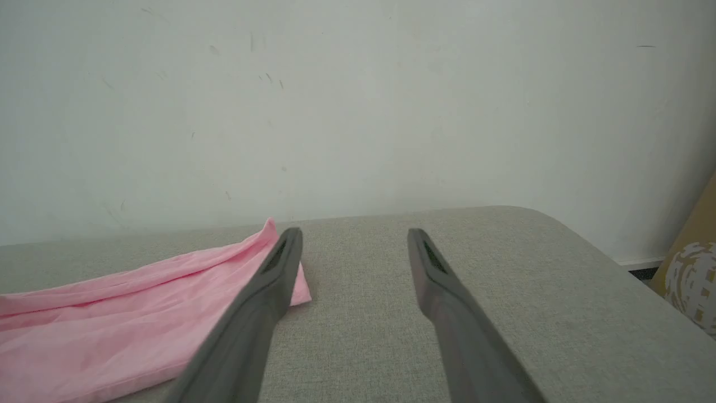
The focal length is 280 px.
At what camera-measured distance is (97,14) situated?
1.319ft

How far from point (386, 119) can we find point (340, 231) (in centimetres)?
23.6

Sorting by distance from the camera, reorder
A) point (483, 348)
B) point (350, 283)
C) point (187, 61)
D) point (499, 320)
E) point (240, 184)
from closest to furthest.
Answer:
point (483, 348), point (499, 320), point (350, 283), point (187, 61), point (240, 184)

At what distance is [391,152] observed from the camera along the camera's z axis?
1.762 feet

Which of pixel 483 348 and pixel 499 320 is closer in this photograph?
pixel 483 348

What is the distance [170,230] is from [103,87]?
0.979ft

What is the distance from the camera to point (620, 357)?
0.687 ft

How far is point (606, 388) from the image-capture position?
190 millimetres

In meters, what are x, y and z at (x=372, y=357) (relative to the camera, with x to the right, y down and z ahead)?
(0.011, 0.122, 0.217)

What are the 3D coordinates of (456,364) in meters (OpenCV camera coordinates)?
(0.023, 0.039, 0.066)

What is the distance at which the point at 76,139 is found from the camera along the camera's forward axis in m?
0.495

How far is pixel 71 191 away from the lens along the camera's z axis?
547mm

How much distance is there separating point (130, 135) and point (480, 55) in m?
0.634

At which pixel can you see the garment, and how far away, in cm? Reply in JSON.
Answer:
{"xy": [111, 319], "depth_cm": 24.7}

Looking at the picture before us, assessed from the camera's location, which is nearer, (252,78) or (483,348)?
(483,348)

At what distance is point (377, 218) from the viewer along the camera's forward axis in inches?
16.70

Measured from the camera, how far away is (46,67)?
17.02 inches

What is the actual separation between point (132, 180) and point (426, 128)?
1.921 ft
